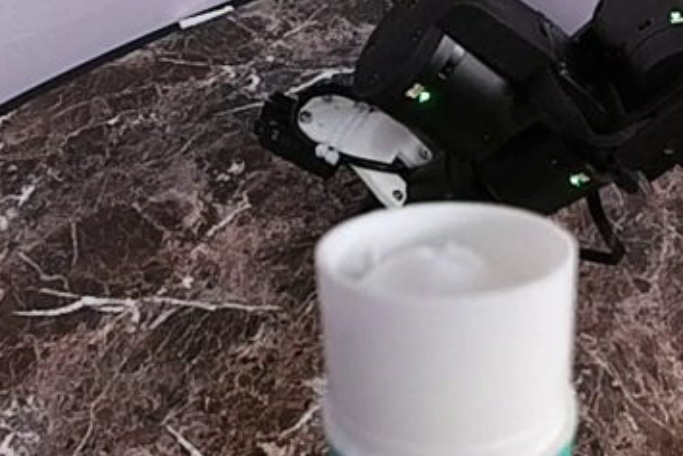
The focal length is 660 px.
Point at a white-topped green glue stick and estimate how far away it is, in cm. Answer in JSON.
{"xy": [447, 297], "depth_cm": 4.2}
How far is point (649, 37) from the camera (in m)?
0.250
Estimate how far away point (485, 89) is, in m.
0.259
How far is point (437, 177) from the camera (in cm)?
33.1
